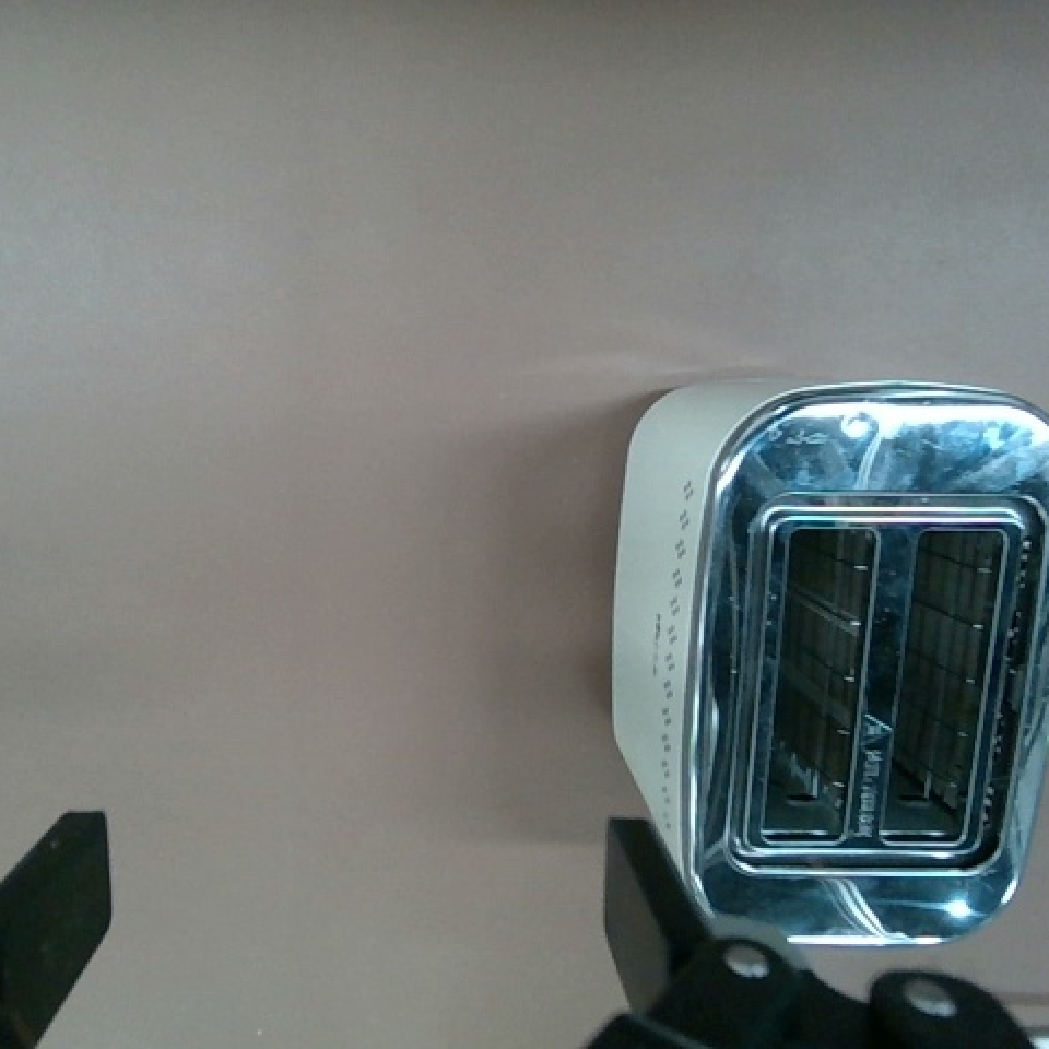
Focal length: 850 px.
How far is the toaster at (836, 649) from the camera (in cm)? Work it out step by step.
True size ≈ 24.0 cm
Opposite edges: (807, 941), (863, 385)
Size in the image = √((863 − 807)² + (941 − 385)²) = 559 px
Distance = focal length × true size ÷ size in the image = 850 × 24.0 ÷ 559 = 36.5 cm
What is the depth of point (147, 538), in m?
0.524
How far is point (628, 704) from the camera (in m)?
0.478
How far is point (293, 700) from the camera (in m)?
0.541
